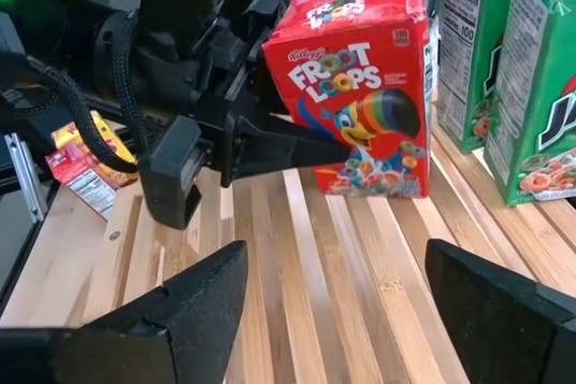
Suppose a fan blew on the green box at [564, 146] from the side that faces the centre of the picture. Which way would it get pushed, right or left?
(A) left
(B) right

(B) right

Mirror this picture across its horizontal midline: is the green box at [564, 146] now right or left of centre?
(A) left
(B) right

(B) right

